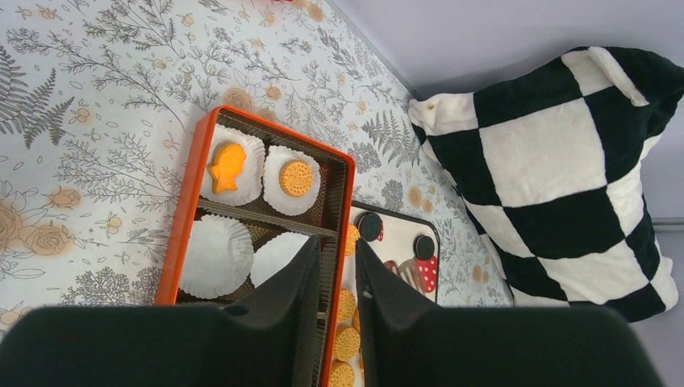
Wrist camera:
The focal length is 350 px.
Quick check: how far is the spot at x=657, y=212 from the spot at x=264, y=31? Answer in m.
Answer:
0.944 m
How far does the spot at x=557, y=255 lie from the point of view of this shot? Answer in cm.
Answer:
64.1 cm
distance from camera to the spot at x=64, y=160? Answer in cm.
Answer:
31.8 cm
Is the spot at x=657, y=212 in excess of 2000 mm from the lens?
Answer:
nope
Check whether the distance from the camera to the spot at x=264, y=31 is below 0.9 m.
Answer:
yep
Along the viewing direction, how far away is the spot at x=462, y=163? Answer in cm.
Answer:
62.4 cm
